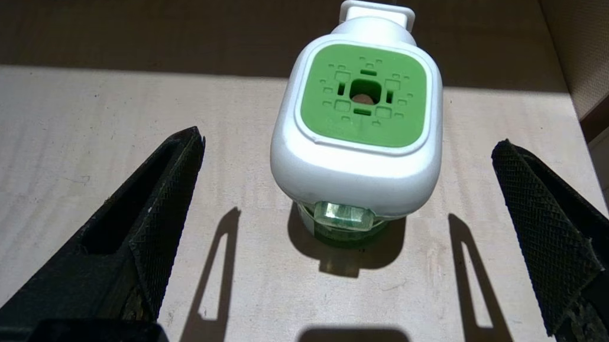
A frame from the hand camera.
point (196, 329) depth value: 161 mm
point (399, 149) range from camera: 104 mm
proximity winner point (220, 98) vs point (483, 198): Point (483, 198)
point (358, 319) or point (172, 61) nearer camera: Point (358, 319)
